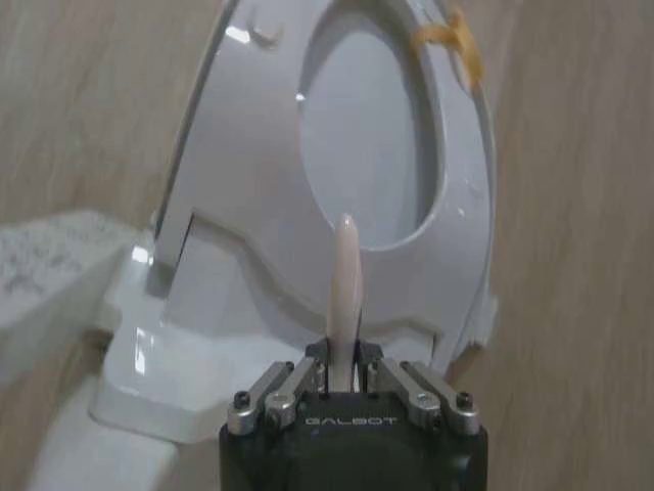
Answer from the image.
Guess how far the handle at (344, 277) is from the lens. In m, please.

The camera is 0.195 meters from the handle at (344, 277).

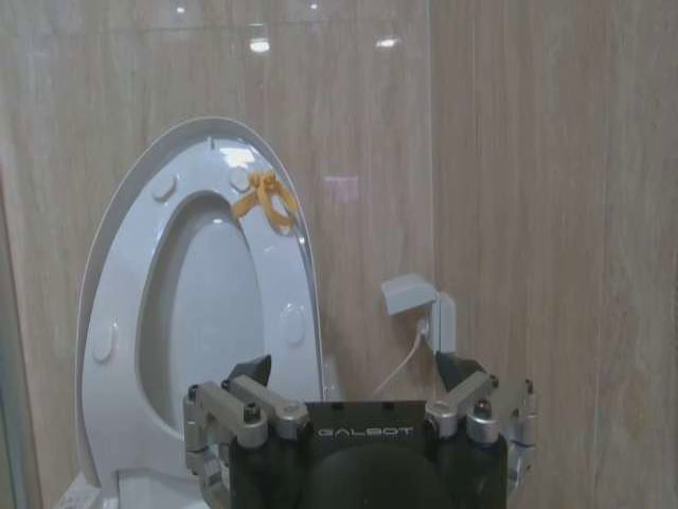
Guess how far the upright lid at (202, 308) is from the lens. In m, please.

The camera is 0.574 meters from the upright lid at (202, 308).

